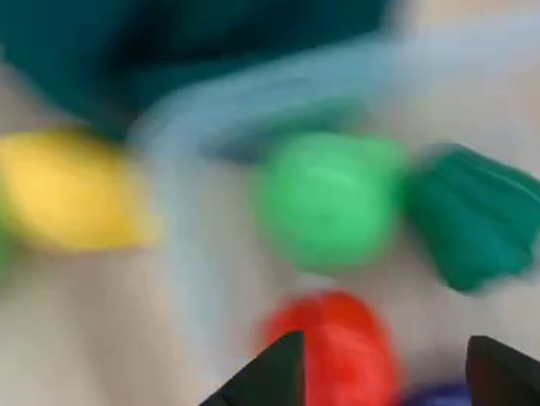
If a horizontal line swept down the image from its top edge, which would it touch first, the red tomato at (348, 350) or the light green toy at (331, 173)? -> the light green toy
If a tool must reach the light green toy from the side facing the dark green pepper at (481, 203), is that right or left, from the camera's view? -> right
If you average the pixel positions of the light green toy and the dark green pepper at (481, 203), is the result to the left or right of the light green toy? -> right
